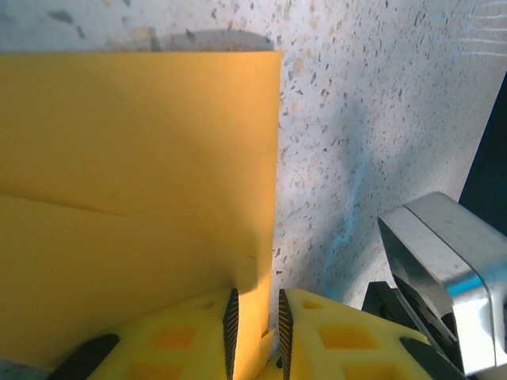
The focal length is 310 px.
Operator: Quick one: fingertip distance to the paper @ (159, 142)? A rough figure will do. Answer in a sentence.
Robot: That's about 59 mm.
